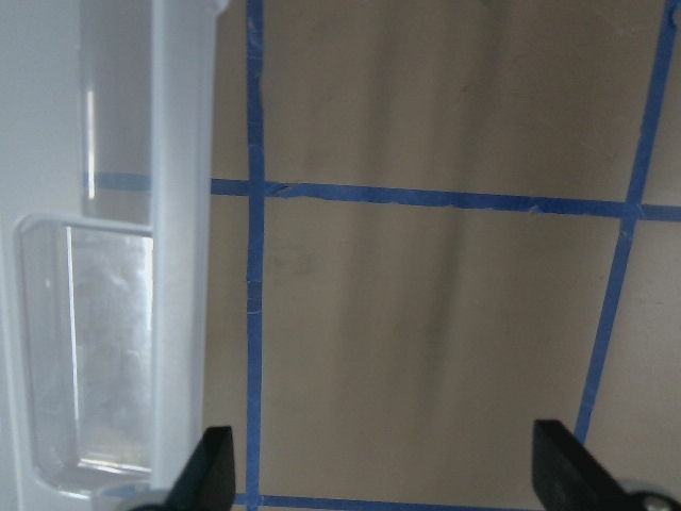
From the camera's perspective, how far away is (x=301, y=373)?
0.347 metres

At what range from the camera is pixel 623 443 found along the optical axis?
14.27 inches

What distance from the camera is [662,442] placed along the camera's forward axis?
362 mm

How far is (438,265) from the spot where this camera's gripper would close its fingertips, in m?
0.179

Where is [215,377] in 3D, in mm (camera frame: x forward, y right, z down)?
(348, -89, 86)

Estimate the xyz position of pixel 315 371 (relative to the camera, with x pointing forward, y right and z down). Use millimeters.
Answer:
(346, -19, 81)

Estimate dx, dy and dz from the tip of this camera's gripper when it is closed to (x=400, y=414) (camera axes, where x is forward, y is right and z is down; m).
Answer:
(0.196, 0.030, 0.057)

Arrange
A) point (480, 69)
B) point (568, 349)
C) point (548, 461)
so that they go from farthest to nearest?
point (568, 349), point (480, 69), point (548, 461)

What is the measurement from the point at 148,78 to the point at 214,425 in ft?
0.791

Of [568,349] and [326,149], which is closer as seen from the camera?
[326,149]

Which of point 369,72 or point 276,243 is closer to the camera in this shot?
point 369,72

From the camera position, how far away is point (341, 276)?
1.071 ft

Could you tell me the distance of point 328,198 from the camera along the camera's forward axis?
12.27 inches

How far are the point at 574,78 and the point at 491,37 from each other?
0.055 m

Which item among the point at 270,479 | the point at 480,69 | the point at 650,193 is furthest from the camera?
the point at 270,479

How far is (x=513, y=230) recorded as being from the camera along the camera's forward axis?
31.7cm

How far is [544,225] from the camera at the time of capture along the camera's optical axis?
0.316 meters

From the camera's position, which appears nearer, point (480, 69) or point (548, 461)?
point (548, 461)

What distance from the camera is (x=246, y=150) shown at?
303 millimetres

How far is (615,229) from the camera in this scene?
1.040 feet

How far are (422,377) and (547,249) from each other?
12.1 centimetres

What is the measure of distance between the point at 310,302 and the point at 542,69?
0.663 ft

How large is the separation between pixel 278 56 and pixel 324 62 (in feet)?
0.088

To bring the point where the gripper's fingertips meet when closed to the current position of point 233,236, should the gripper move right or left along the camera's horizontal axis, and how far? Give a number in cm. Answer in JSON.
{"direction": "left", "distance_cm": 8.2}

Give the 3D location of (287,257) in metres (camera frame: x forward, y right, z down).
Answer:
(0.323, -0.036, 0.001)

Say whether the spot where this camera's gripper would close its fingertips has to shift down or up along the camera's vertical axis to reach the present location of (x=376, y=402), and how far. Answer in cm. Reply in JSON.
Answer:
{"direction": "down", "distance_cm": 4.8}
